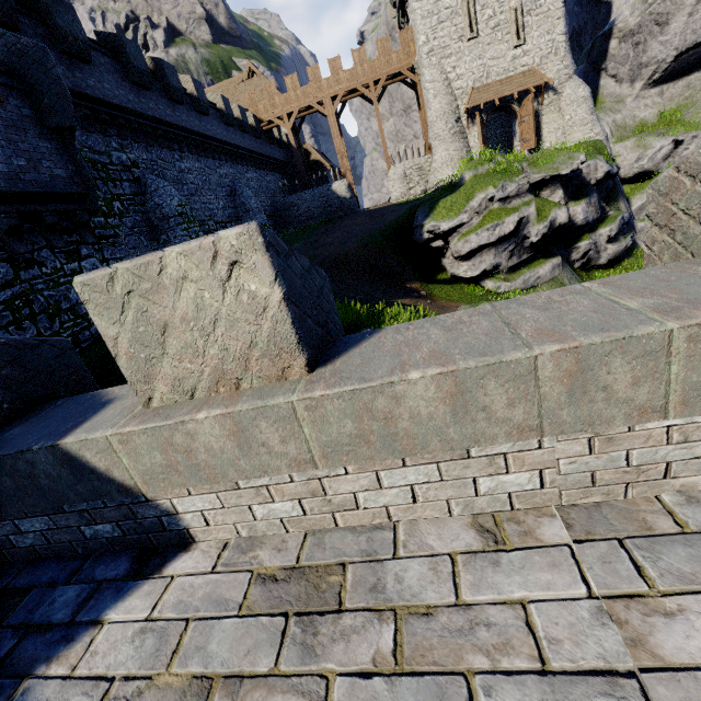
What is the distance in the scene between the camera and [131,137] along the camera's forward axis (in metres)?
16.8

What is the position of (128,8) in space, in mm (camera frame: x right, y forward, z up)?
(-47382, 74875, 73120)

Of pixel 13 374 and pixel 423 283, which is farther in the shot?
pixel 423 283

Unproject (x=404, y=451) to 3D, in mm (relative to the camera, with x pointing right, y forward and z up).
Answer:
(325, 2104, -608)

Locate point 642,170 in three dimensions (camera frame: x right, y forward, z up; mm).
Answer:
(22694, 27250, 14008)

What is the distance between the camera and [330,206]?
33.2m

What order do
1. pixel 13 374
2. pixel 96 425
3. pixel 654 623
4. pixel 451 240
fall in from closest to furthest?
1. pixel 654 623
2. pixel 96 425
3. pixel 13 374
4. pixel 451 240

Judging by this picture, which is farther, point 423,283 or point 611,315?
point 423,283

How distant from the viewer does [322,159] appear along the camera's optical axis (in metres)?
41.9

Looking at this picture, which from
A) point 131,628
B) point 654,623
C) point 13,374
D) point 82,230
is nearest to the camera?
point 654,623

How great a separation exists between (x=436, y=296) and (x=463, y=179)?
22.0ft

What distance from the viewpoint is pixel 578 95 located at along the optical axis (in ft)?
83.2

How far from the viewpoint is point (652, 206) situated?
8.73ft

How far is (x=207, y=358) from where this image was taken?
2.33m

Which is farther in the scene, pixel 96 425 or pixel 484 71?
pixel 484 71

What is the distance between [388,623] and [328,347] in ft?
5.65

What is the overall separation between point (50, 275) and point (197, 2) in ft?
338

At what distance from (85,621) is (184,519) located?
803 mm

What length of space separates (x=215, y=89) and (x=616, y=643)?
195ft

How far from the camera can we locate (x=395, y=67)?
29.1 metres

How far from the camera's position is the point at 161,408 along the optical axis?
8.17ft

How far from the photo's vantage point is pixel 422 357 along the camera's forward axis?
208cm

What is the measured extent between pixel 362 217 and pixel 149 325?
27051 mm
